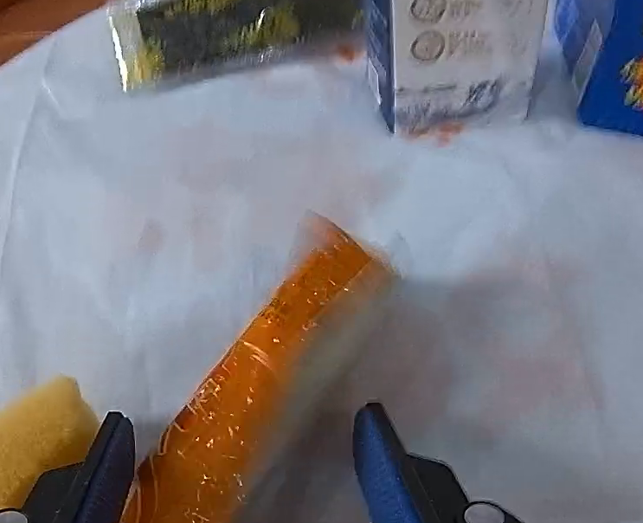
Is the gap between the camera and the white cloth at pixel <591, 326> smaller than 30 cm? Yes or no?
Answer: yes
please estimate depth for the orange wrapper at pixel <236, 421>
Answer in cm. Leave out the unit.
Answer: 10.4
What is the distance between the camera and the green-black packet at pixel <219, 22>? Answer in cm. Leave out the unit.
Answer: 19.5
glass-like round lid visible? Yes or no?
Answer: no
